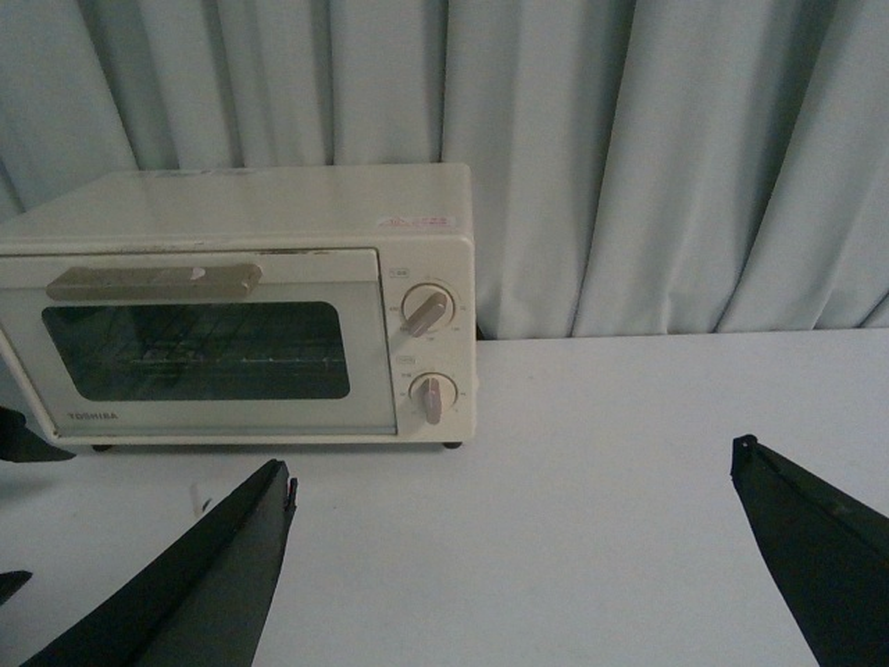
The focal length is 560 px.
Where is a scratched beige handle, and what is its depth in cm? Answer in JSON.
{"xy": [81, 284], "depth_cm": 35.6}
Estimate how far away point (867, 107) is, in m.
0.476
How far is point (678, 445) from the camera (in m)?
0.489
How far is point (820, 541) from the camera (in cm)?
8.0
